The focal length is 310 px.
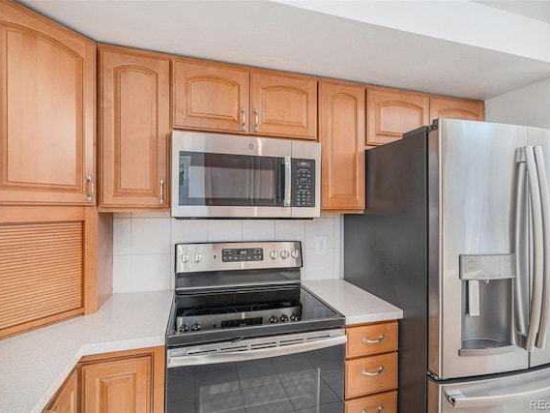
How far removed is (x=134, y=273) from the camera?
5.82 feet

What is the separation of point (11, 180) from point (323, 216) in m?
1.62

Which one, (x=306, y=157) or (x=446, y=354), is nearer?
(x=446, y=354)

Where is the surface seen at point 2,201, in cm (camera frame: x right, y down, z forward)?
(-95, -2, 109)

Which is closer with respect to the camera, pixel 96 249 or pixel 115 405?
pixel 115 405

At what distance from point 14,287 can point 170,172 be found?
74cm

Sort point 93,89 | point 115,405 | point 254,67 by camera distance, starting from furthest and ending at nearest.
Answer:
point 254,67 > point 93,89 > point 115,405

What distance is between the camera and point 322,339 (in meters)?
1.36

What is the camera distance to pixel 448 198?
124cm

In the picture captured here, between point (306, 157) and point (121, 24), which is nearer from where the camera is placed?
point (121, 24)

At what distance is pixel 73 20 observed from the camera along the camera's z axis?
127cm

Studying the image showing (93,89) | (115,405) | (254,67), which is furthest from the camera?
(254,67)

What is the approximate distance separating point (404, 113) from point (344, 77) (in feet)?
1.49

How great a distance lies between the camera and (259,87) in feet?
5.42

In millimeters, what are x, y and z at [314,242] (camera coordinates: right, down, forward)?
(273, 244, 2083)

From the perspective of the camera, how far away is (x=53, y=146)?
1.24m

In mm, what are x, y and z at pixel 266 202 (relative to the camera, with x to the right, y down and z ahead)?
(-43, -20, 1604)

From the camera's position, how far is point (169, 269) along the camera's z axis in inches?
71.9

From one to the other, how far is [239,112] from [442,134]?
98 centimetres

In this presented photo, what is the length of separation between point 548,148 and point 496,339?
89cm

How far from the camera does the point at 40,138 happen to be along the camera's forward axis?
120 cm

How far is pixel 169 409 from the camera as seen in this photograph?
1.20 m

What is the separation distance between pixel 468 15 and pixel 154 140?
1572 mm
